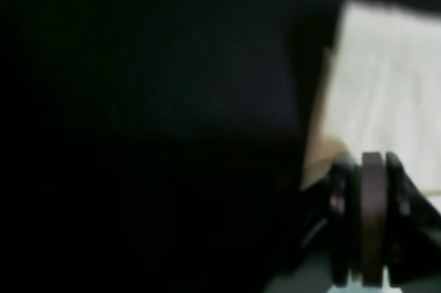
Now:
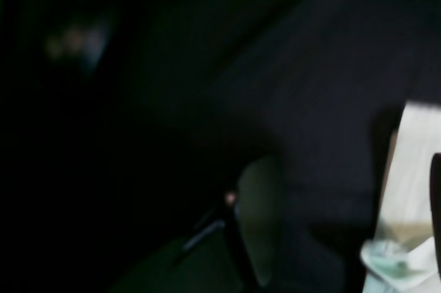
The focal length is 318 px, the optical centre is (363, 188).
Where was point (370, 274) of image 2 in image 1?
hidden
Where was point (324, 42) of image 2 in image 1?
out of view
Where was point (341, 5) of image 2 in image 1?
out of view
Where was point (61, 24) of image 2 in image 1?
out of view
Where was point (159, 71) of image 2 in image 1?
out of view
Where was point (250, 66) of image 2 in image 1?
out of view
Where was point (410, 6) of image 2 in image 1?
out of view
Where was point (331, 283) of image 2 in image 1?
out of view
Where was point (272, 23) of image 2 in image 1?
out of view
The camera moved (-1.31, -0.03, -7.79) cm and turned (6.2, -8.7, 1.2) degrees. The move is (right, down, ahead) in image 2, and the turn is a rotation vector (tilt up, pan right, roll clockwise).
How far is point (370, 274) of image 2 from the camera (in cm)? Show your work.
Match in image 1: hidden, so can't triangulate
Estimated depth ≈ 21.6 cm
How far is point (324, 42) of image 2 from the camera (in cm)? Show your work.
Match in image 1: out of view, so can't triangulate
Estimated depth ≈ 22.3 cm
